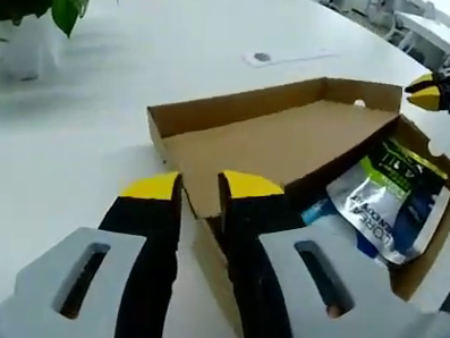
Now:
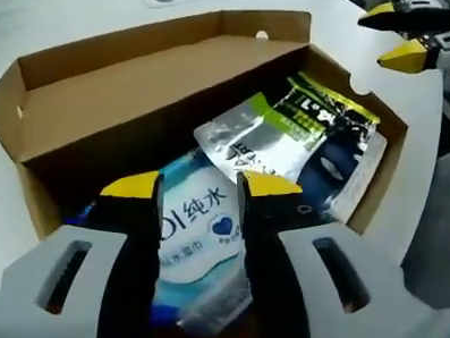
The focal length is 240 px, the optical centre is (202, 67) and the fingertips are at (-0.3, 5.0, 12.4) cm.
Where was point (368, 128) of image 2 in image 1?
[439, 183]
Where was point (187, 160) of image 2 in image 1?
[316, 210]
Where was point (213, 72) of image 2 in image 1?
[335, 139]
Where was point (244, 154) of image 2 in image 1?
[359, 204]
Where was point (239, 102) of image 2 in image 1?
[354, 164]
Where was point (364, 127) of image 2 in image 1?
[436, 182]
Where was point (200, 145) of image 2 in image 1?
[329, 198]
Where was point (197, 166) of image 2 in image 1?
[321, 214]
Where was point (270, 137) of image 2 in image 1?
[375, 191]
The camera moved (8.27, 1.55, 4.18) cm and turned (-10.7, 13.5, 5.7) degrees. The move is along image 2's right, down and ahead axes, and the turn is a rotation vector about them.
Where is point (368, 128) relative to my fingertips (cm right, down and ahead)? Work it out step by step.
Match in image 1: (439, 183)
Lens distortion: too large to triangulate
Estimated depth ≈ 19.1 cm
Right of the camera ≈ 16.6 cm
Down from the camera ≈ 6.1 cm
Offset = (right, down, depth) - fingertips = (16.6, 6.1, 19.1) - (-0.3, 5.0, 12.4) = (16.9, 1.1, 6.7) cm
Would closing now pinch that exact spot? no
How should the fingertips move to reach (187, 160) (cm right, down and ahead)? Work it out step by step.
Match in image 1: (316, 210)
Lens distortion: too large to triangulate
Estimated depth ≈ 17.7 cm
Right of the camera ≈ -1.1 cm
Down from the camera ≈ 7.3 cm
Offset = (right, down, depth) - fingertips = (-1.1, 7.3, 17.7) - (-0.3, 5.0, 12.4) = (-0.8, 2.3, 5.3) cm
Would closing now pinch that exact spot? no
